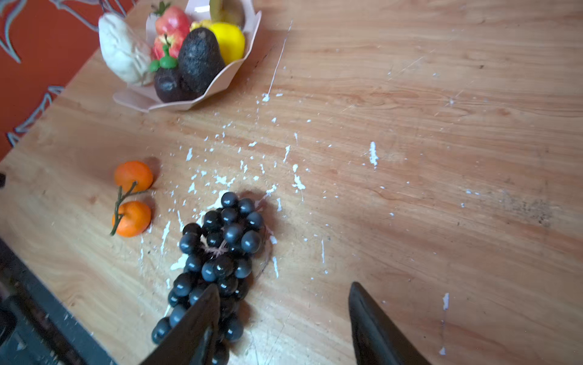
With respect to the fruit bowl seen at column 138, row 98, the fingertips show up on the right side of the frame.
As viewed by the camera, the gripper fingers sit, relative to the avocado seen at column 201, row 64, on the right.
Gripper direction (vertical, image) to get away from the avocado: down.
